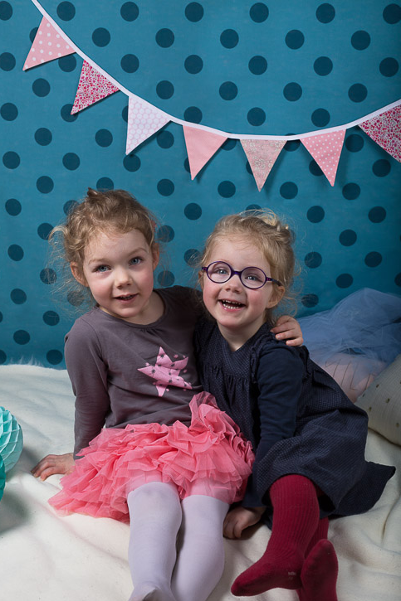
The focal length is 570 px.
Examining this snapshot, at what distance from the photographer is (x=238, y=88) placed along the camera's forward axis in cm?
177

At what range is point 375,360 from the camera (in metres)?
1.69

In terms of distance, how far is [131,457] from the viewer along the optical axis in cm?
107

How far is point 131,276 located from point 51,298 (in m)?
0.92

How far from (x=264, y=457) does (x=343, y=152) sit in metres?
1.14

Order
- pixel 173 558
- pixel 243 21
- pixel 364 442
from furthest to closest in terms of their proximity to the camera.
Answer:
pixel 243 21 → pixel 364 442 → pixel 173 558

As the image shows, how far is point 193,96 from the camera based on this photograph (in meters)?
1.78

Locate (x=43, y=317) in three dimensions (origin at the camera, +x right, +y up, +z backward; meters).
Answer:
(-0.56, -0.06, -2.01)

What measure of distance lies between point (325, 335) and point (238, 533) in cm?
82

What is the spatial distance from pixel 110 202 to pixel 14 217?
860 mm

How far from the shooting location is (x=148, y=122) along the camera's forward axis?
1.79m

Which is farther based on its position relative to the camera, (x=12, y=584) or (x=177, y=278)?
(x=177, y=278)

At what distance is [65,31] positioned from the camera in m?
1.76

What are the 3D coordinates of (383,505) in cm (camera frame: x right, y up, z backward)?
(39, -44, -120)

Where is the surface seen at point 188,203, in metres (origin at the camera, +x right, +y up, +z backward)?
(-0.04, 0.32, -1.87)

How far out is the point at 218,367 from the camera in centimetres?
121

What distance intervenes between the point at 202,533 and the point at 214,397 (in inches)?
12.4

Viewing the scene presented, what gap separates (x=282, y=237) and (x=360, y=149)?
775 mm

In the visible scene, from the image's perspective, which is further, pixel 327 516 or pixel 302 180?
pixel 302 180

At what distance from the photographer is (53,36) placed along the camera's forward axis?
69.3 inches

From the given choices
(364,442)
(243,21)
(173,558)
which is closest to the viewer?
(173,558)

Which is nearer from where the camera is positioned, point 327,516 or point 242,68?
point 327,516

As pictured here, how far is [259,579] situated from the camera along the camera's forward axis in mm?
825
